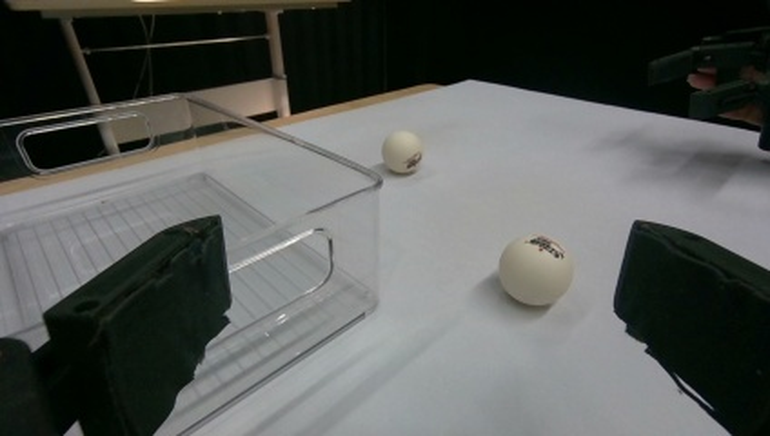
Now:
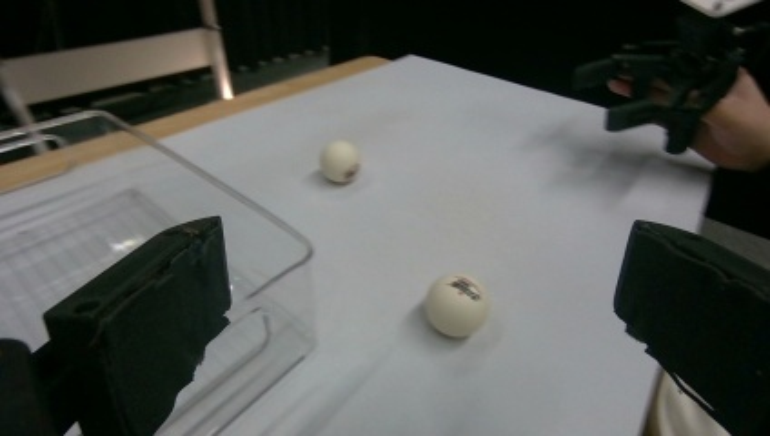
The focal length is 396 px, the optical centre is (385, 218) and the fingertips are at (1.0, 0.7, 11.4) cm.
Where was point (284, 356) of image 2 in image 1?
[343, 313]
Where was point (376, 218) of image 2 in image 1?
[440, 202]
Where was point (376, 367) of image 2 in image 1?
[444, 331]
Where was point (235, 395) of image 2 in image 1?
[290, 341]
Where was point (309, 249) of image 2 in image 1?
[378, 180]
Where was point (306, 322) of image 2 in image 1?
[367, 284]
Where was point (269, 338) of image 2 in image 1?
[327, 296]
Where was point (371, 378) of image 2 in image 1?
[438, 341]
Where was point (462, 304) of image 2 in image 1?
[542, 262]
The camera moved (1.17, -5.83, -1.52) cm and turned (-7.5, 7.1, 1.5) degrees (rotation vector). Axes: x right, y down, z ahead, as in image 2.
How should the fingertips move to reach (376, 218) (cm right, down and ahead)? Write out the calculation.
In image 1: (440, 202)
Lens distortion: small
Without the rotation = (440, 202) rotated by (7.5, -7.1, -1.5) degrees = (390, 149)
Shift in y = 149 - 218 = -69 px
Pixels from centre = 149 - 218 = -69 px
Depth = (focal length × move down - pixels from centre × move ahead) / shift = (396 × (-5.83) - (-69) × (-1.52)) / (-69) = (-2308.68 - 104.88) / (-69) = -2413.56 / (-69) = 35.0 cm
Right of the camera = (x - centre x) × depth / focal length = (376 - 385) × 35.0 / 396 = -0.8 cm
Down from the camera = (y - centre y) × depth / focal length = (218 - 218) × 35.0 / 396 = 0.0 cm
Offset = (right, down, depth) - fingertips = (-0.8, 0.0, 35.0) - (1.0, 0.7, 11.4) = (-1.8, -0.7, 23.6) cm
If I closed now, would that point be between the fingertips? no
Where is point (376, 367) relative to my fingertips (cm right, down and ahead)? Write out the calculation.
In image 1: (444, 331)
Lens distortion: small
Without the rotation = (444, 331) rotated by (7.5, -7.1, -1.5) degrees = (396, 275)
Shift in y = 275 - 367 = -92 px
Pixels from centre = 275 - 218 = 57 px
Depth = (focal length × move down - pixels from centre × move ahead) / shift = (396 × (-5.83) - 57 × (-1.52)) / (-92) = (-2308.68 - (-86.64)) / (-92) = -2222.04 / (-92) = 24.2 cm
Right of the camera = (x - centre x) × depth / focal length = (376 - 385) × 24.2 / 396 = -0.5 cm
Down from the camera = (y - centre y) × depth / focal length = (367 - 218) × 24.2 / 396 = 9.1 cm
Offset = (right, down, depth) - fingertips = (-0.5, 9.1, 24.2) - (1.0, 0.7, 11.4) = (-1.5, 8.4, 12.8) cm
If I closed now, would that point be between the fingertips? no
